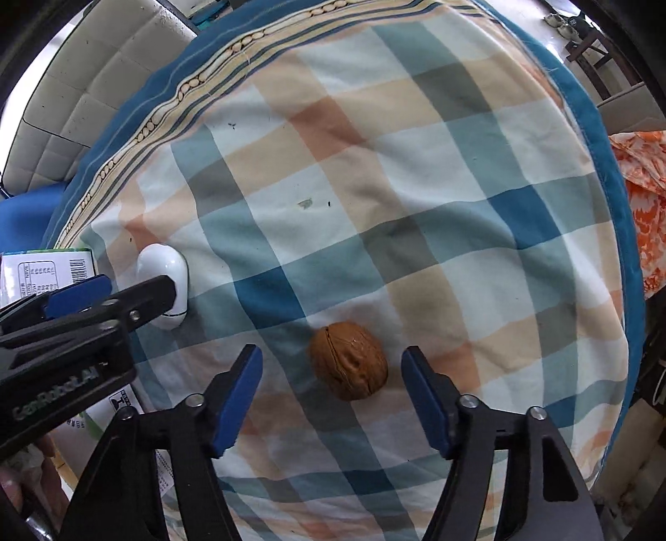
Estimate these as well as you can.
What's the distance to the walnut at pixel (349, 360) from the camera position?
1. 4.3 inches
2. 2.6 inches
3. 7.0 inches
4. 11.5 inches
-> 1
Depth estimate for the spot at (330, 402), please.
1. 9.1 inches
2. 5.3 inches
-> 2
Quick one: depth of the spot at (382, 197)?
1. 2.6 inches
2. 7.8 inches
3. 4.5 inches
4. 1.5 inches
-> 3
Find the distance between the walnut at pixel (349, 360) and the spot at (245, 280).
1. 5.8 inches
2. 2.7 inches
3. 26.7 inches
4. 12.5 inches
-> 2
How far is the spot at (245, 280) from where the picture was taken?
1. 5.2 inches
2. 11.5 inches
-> 1
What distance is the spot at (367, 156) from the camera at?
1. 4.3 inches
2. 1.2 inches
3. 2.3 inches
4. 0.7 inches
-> 1
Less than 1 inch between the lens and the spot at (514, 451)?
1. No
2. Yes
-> 1
